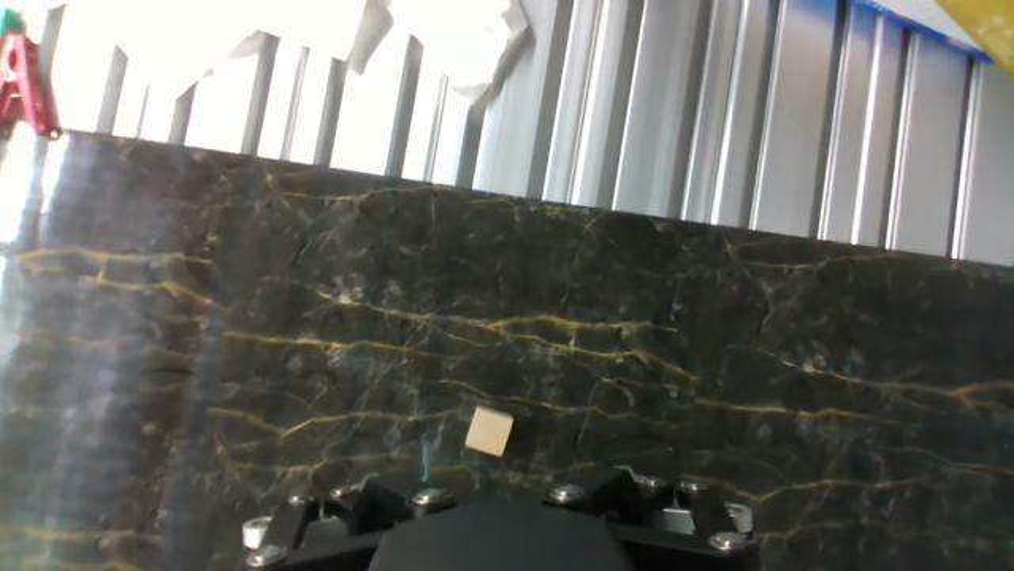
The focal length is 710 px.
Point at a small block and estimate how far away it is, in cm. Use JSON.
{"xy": [487, 436], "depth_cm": 37.1}
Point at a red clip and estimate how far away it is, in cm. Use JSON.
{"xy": [26, 100], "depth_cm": 37.8}
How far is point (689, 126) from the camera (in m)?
0.407
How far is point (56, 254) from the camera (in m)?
0.386
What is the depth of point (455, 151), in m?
0.400
